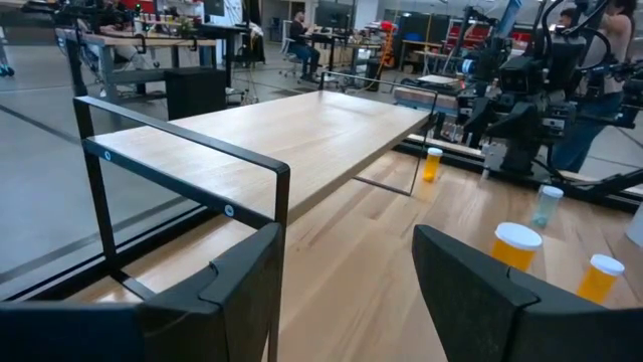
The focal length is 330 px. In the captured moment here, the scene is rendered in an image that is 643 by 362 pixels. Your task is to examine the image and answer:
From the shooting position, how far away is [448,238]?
9.2 cm

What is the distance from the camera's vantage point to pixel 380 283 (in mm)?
360

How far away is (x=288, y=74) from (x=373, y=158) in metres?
3.879

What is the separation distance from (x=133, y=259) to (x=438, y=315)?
1.168 feet

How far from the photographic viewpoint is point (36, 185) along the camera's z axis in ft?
6.108

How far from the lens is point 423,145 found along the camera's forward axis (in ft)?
2.567

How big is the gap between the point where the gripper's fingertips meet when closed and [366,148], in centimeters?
21.7

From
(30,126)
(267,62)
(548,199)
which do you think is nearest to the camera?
(548,199)

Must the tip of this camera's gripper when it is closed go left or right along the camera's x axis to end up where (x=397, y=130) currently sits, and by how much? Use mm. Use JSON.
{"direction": "right", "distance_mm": 77}

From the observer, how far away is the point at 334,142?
323 millimetres

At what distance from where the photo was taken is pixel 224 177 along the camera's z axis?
22.4 cm

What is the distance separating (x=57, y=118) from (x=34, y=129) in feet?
0.601

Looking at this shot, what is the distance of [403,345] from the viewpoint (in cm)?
29.0

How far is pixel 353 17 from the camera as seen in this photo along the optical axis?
3.605 meters

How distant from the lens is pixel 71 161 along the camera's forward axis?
218.3 cm

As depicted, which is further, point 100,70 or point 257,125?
point 100,70

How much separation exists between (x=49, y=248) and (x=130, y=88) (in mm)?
2323

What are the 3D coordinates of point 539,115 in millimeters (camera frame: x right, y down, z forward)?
(326, -104, 489)

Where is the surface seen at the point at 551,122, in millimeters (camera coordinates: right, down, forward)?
(347, -94, 493)

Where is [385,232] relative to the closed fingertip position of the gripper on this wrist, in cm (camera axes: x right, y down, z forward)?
(7.5, 4.9, 34.4)

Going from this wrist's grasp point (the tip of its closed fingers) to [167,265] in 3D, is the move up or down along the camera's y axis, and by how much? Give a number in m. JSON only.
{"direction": "down", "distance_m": 0.070}

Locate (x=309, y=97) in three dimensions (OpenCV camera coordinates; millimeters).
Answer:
(-22, -138, 519)

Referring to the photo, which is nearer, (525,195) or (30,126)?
(525,195)

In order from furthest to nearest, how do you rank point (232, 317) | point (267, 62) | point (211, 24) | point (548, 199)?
1. point (267, 62)
2. point (211, 24)
3. point (548, 199)
4. point (232, 317)

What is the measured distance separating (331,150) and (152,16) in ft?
11.877

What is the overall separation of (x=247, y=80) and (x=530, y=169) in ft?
11.334
